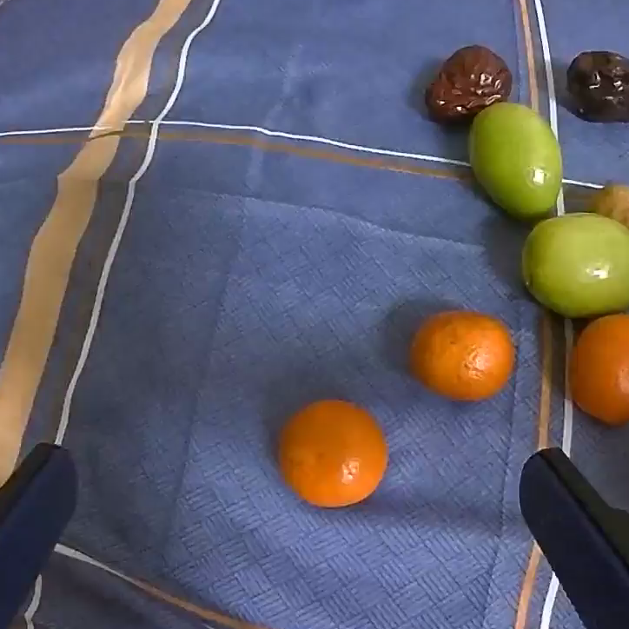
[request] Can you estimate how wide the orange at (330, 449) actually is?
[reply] About 1.4 inches.
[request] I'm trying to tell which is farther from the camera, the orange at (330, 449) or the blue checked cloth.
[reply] The blue checked cloth.
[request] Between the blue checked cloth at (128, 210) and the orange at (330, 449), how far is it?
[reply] About 5.9 inches.
